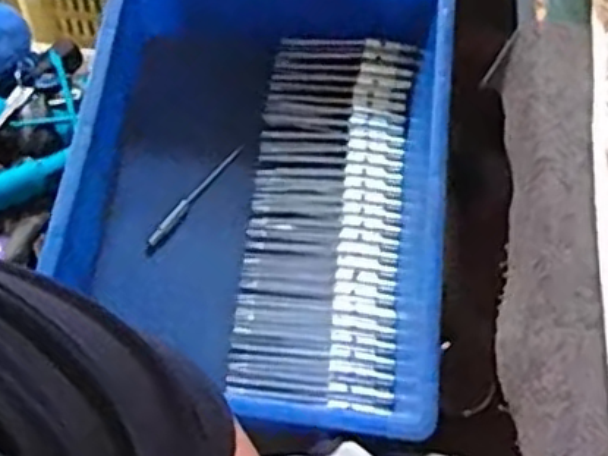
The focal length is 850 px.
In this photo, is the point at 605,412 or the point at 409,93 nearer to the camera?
the point at 605,412

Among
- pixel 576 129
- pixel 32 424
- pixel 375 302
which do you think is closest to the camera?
pixel 32 424

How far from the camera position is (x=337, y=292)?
0.724 meters

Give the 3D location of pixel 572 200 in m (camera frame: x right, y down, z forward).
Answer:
(0.147, -0.016, 0.476)

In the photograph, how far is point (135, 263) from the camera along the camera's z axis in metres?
0.755

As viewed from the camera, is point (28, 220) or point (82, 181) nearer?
point (82, 181)

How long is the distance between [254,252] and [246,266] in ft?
0.059

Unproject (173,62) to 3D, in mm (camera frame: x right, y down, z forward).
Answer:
(-126, -160, 810)

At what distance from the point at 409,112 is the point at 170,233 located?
0.247 meters

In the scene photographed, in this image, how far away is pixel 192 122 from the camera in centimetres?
81.0

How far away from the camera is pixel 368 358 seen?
2.296 ft

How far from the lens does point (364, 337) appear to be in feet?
2.320

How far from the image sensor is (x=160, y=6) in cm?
78.7

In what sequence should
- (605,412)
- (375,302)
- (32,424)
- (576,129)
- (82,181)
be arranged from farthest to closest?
1. (375,302)
2. (82,181)
3. (576,129)
4. (605,412)
5. (32,424)

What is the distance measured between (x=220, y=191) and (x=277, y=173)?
58 mm

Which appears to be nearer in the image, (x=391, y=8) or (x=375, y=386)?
(x=375, y=386)

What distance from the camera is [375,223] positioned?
2.468 feet

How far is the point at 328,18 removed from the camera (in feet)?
2.610

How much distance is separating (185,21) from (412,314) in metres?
0.345

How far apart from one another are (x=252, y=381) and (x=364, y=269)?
0.134 meters

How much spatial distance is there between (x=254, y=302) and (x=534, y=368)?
12.46 inches

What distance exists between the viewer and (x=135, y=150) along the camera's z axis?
79.8 centimetres

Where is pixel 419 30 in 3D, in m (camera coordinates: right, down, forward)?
(0.108, -0.184, 0.788)
